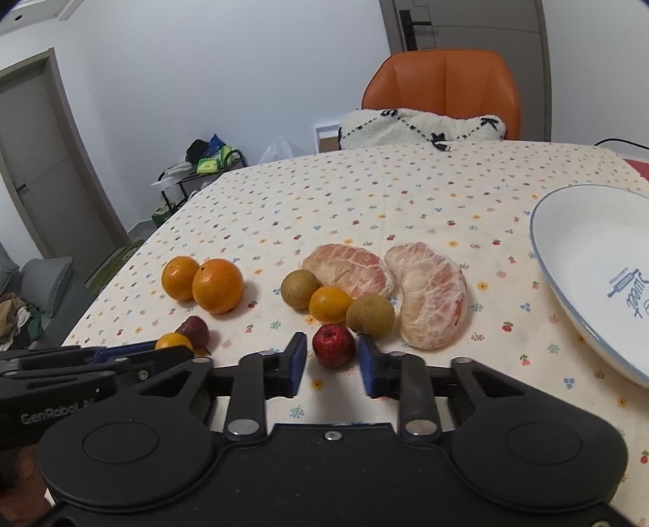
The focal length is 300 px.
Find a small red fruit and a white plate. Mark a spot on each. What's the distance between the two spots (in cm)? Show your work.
Small red fruit: pixel (333, 345), depth ≈ 15.6 cm
White plate: pixel (568, 251), depth ≈ 17.1 cm
Offset in the image plane ≈ 17.8 cm
Depth offset = 17.1 - 15.6 = 1.5 cm
Straight-line distance = sqrt(offset in the image plane^2 + depth offset^2) = sqrt(17.8^2 + 1.5^2) = 17.9 cm
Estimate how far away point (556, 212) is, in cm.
17.9
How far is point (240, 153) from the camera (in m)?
1.727
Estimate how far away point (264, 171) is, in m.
0.467
